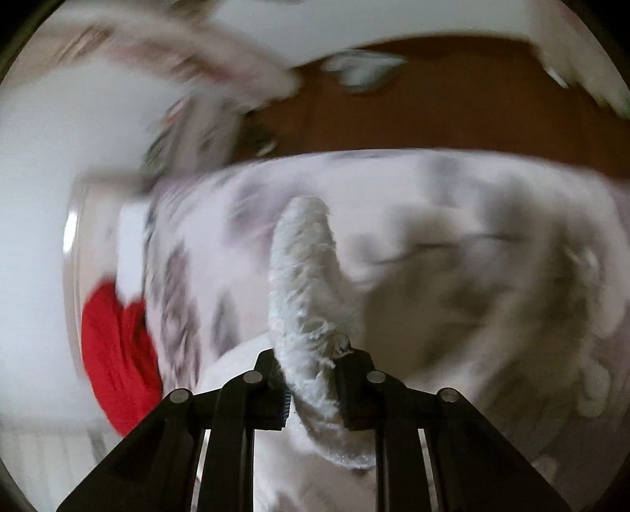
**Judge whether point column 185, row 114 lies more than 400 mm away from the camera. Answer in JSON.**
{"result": true}

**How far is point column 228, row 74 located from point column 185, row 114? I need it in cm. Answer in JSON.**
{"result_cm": 31.1}

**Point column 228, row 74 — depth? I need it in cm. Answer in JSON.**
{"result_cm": 72.4}

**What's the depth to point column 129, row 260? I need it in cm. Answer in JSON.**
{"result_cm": 82.2}

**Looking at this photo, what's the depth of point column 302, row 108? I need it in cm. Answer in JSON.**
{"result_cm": 83.5}

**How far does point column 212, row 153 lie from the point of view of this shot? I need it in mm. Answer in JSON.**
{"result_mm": 1067}

